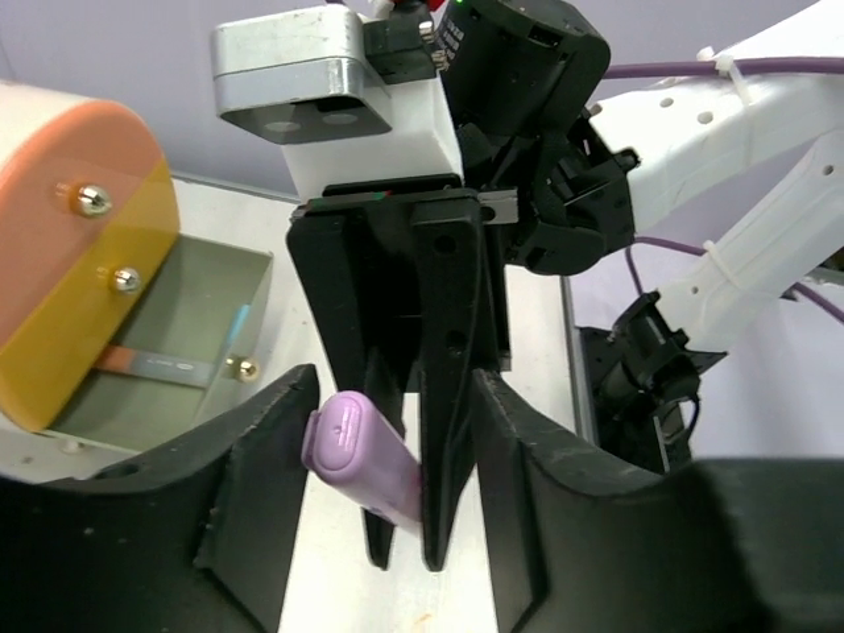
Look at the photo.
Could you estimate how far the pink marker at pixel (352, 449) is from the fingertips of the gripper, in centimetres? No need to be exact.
3 centimetres
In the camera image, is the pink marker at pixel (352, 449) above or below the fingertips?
below
